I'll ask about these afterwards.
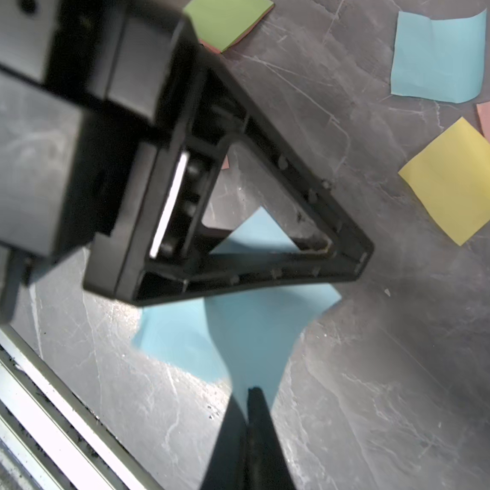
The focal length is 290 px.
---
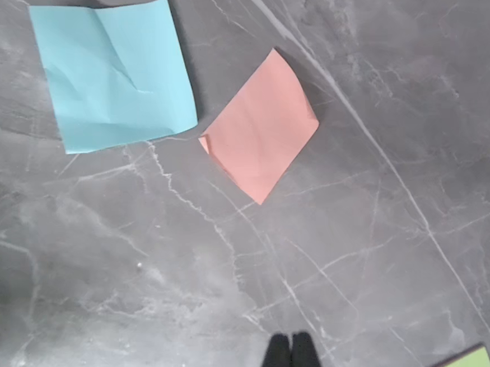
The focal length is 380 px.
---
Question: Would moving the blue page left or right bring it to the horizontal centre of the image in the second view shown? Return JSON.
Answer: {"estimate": "right"}

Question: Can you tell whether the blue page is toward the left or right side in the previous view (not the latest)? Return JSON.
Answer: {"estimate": "right"}

